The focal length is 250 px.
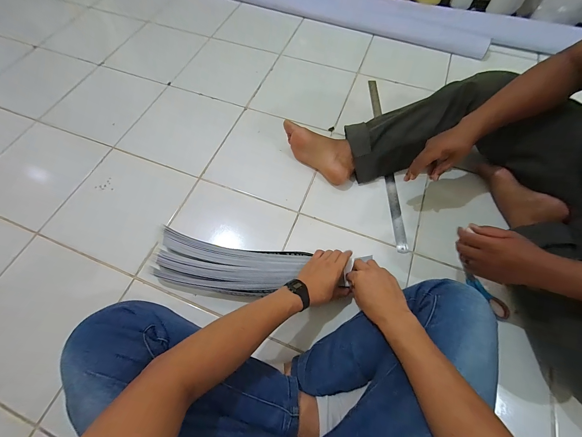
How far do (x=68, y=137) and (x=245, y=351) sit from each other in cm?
119.7

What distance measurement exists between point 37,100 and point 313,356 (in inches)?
58.37

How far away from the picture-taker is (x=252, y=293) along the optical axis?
55.0 cm

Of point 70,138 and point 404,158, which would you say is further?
point 70,138

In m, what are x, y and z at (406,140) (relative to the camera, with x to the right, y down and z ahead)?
(0.301, -0.202, 0.647)

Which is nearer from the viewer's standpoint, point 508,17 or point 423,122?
point 423,122

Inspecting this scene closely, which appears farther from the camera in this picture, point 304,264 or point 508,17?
point 508,17

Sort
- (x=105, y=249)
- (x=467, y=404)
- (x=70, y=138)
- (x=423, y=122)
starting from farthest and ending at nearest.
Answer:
(x=70, y=138) > (x=105, y=249) > (x=423, y=122) > (x=467, y=404)

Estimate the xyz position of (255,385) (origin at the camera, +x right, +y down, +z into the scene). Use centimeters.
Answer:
(-5.6, 26.0, 38.7)

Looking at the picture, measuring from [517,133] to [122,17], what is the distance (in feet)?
6.577

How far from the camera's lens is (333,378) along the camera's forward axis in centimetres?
43.0

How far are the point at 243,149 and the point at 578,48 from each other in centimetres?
79.1

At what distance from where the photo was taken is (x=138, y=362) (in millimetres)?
328

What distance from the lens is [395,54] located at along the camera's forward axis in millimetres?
1006

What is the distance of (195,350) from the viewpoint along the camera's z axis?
31.5cm

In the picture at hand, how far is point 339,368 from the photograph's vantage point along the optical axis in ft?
1.417

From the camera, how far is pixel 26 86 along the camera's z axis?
3.339 feet

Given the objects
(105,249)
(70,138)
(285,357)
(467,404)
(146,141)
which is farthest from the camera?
(70,138)

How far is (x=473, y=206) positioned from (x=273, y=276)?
0.567 meters

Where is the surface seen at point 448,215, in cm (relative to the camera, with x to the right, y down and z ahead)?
(41.7, -0.7, 66.2)

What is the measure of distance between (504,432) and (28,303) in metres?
0.985

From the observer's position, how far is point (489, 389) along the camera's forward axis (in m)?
0.379

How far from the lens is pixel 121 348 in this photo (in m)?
0.323
